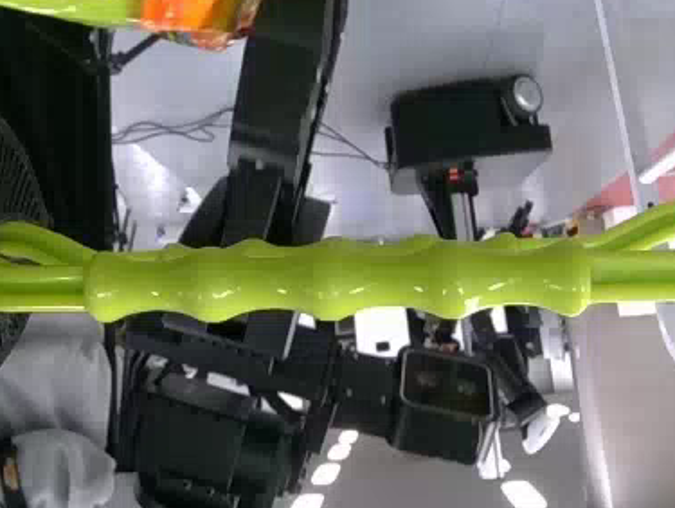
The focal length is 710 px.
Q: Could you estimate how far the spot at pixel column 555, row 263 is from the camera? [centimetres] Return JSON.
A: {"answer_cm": 13.3}
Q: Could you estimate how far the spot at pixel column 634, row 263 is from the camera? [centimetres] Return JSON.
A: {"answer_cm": 13.6}
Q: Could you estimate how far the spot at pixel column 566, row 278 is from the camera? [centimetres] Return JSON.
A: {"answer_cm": 13.2}
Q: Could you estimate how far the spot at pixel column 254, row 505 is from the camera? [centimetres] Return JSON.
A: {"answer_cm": 35.4}
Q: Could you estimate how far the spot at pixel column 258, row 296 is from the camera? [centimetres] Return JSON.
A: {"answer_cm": 13.3}
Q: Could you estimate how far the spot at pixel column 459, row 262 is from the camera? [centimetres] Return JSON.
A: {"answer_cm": 13.1}
